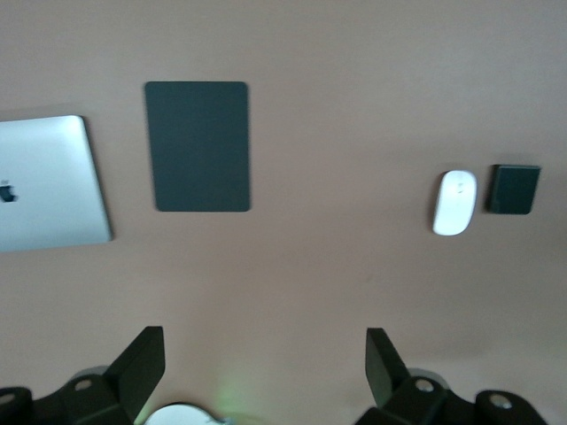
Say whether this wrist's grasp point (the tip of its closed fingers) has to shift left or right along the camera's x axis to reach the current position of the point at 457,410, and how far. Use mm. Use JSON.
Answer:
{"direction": "right", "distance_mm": 61}

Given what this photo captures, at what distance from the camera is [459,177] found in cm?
56.5

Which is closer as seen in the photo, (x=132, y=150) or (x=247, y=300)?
(x=132, y=150)

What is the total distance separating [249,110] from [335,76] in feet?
0.471

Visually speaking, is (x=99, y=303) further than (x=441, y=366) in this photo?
No

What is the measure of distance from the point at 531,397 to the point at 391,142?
625 mm

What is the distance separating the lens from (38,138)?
537 mm

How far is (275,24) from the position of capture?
509 millimetres

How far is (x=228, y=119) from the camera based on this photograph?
0.543m

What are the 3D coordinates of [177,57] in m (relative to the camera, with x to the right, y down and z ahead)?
(-0.165, -0.241, 0.518)

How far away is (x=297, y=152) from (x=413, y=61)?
22.7 centimetres

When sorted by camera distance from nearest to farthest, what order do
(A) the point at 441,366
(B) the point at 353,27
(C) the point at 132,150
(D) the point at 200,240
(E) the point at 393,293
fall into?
(B) the point at 353,27 < (C) the point at 132,150 < (D) the point at 200,240 < (E) the point at 393,293 < (A) the point at 441,366

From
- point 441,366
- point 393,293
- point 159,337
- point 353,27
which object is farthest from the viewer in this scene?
point 441,366

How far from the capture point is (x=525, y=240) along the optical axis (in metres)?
0.617

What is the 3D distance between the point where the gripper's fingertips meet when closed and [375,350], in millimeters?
55

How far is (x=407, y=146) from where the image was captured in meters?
0.565

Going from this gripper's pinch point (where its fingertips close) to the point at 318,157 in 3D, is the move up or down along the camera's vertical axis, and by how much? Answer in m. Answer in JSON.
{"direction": "up", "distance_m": 0.160}

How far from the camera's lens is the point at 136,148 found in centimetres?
55.3

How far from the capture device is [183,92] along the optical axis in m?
0.531

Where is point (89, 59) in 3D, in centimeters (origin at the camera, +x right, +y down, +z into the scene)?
(-29.9, -23.8, 51.6)

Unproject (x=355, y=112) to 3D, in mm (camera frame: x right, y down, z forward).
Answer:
(111, -167, 547)

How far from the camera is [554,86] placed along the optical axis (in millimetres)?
545

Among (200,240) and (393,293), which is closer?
(200,240)

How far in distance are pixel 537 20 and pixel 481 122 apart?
16.0cm

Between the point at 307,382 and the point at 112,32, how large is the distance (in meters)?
0.706

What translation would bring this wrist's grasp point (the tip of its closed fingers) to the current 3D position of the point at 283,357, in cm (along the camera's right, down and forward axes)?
(0.6, 21.5, 50.8)

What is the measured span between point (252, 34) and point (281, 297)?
44.1cm
